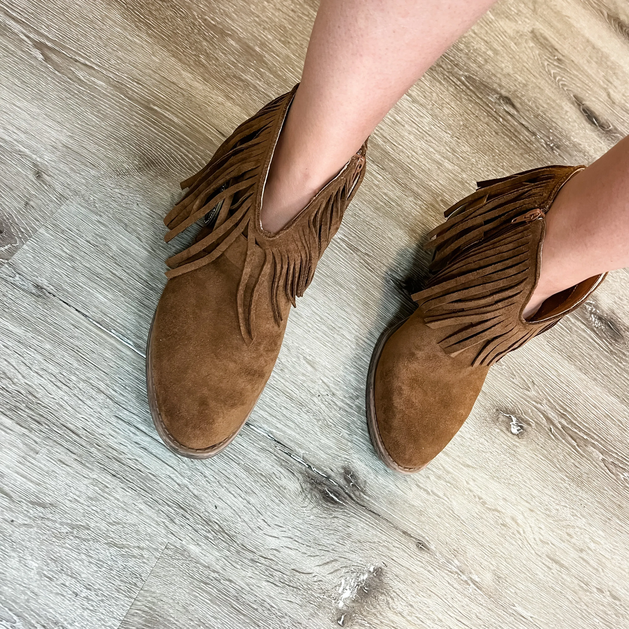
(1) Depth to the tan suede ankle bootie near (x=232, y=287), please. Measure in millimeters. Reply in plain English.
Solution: In this image, the depth of the tan suede ankle bootie near (x=232, y=287) is roughly 453 millimetres.
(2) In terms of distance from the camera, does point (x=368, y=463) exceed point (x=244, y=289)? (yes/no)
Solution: Yes
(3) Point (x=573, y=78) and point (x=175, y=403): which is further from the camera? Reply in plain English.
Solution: In this photo, of point (x=573, y=78) and point (x=175, y=403), the more distant one is point (x=573, y=78).
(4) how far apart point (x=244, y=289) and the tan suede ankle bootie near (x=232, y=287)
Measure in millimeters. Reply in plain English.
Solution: The 3D distance between point (x=244, y=289) and the tan suede ankle bootie near (x=232, y=287) comes to 11 millimetres.
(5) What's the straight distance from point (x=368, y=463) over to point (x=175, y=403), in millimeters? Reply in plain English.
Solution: Measured point to point, point (x=368, y=463) and point (x=175, y=403) are 158 millimetres apart.
